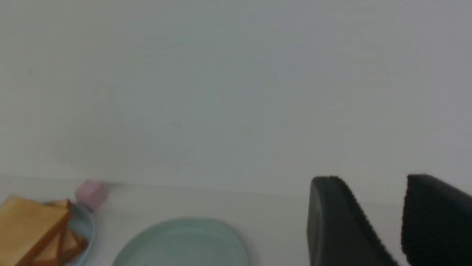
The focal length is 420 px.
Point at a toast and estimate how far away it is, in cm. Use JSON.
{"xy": [9, 238], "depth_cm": 60.1}
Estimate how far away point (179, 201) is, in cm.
70.8
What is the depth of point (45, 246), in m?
0.60
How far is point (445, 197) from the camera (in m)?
0.10
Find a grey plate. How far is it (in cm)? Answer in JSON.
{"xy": [187, 242], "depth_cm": 62.2}
